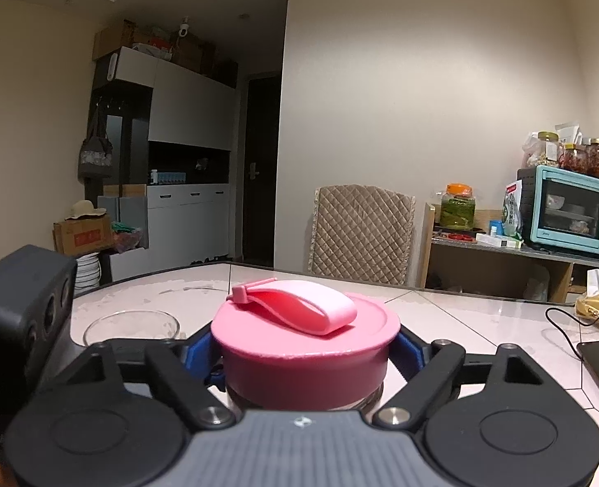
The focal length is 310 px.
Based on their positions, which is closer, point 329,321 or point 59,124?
point 329,321

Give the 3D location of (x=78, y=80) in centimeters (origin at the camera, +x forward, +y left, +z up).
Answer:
(158.1, 164.0, 122.3)

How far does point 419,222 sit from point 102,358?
131.5 centimetres

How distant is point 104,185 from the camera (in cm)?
209.5

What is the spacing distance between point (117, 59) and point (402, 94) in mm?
1888

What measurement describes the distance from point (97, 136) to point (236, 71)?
5.525ft

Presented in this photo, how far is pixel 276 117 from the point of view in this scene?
2868 millimetres

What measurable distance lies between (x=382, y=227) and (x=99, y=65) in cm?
232.1

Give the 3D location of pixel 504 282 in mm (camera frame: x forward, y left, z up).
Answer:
(1064, -854, -155)

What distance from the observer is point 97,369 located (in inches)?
2.86

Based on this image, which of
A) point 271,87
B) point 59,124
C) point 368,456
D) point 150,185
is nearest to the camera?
point 368,456

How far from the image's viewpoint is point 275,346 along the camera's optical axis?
0.104 meters

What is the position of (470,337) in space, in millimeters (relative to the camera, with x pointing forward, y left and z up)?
(391, -256, -139)

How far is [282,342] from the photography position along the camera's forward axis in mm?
107

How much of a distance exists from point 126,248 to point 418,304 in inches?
82.47

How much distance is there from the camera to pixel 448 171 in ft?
3.850

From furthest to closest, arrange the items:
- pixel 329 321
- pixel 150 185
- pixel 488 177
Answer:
pixel 150 185
pixel 488 177
pixel 329 321

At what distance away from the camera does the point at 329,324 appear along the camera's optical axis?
111 mm

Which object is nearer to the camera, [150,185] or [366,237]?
[366,237]

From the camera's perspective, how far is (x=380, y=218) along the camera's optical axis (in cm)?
120.5

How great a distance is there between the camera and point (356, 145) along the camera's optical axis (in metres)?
1.314

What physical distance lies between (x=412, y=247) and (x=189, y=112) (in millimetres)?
2142
